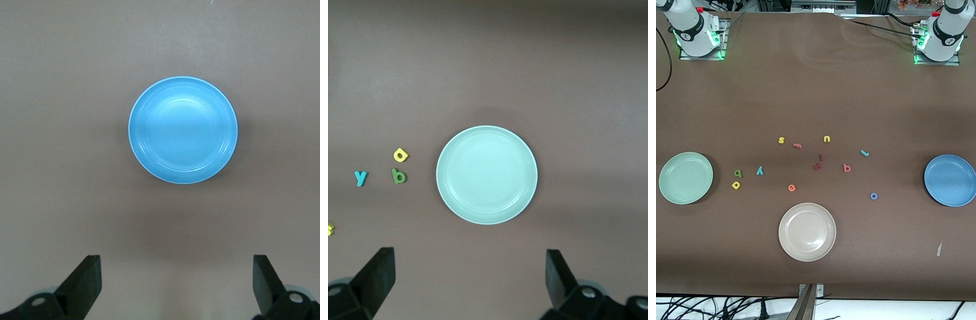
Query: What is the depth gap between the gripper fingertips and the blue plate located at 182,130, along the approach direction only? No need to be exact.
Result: 332 mm
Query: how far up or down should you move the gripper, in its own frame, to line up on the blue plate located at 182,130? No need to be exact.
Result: 95 mm up
